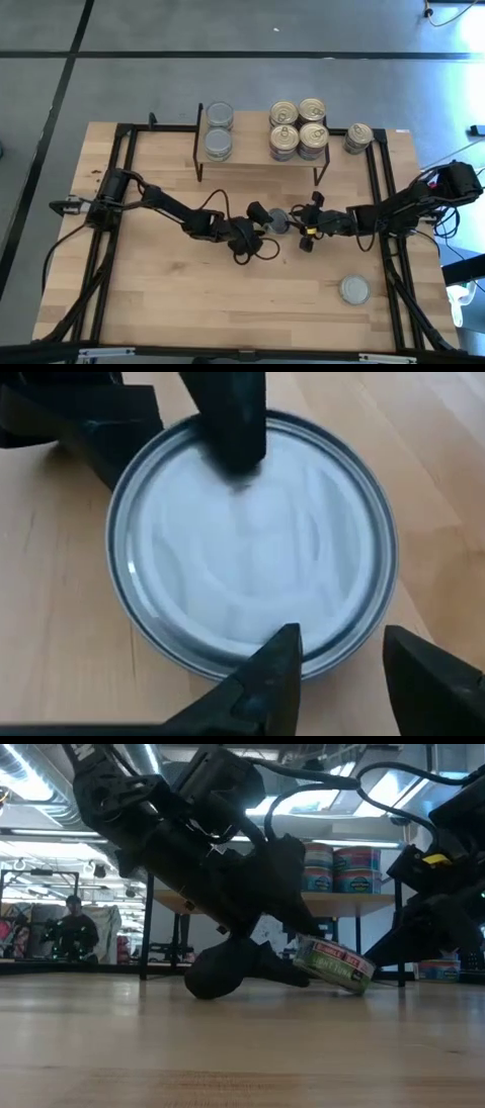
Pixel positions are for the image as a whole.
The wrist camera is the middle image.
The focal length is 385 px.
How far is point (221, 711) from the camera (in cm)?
6.2
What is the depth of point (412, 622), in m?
0.145
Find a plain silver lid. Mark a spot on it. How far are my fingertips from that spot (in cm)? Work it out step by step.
Where the fingertips would meet: pixel (336, 648), depth ≈ 10.9 cm
Plain silver lid: pixel (252, 543), depth ≈ 12.2 cm
Ahead = object depth − fingertip depth = 12.2 − 10.9 = 1.3 cm
Right of the fingertips ≈ -2.5 cm
Down from the fingertips ≈ -3.1 cm
Straight-line distance = √(ahead² + right² + down²) = √(1.3² + (-2.5)² + (-3.1)²) = 4.2 cm
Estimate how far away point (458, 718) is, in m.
0.063
